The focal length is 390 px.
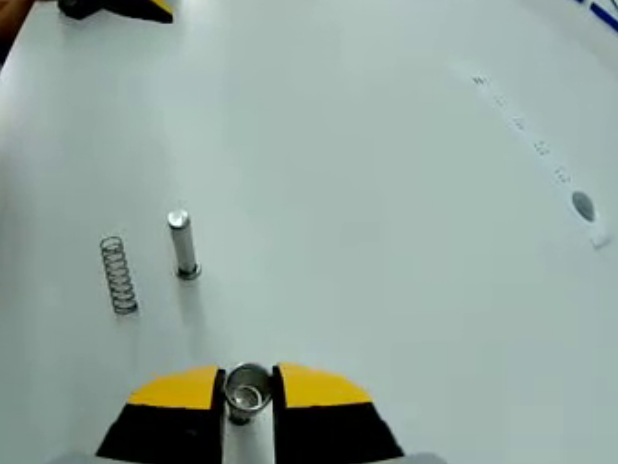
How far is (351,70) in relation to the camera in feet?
1.328

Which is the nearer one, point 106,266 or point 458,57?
point 106,266

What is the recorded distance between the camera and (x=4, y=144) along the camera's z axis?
26.9 centimetres

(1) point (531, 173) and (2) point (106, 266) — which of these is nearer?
(2) point (106, 266)

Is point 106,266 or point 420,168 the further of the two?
point 420,168

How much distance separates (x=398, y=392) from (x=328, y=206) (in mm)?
143

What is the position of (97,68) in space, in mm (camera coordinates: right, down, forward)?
(-232, -179, 349)

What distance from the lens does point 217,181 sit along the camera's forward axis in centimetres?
28.5

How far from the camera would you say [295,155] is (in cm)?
31.4

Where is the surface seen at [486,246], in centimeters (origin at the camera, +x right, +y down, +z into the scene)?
(14.6, 1.5, 29.2)

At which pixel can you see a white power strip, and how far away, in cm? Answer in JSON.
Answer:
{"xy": [535, 146], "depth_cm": 38.9}

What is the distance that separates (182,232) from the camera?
19.4cm

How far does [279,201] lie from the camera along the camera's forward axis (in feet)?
0.932

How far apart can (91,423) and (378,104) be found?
0.368m

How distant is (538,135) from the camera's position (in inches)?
15.86

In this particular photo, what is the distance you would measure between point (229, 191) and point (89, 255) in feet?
0.371

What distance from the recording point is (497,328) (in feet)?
0.828

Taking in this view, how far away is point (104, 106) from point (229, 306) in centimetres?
23.6

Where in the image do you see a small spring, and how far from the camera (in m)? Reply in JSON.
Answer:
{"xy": [119, 277], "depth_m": 0.221}
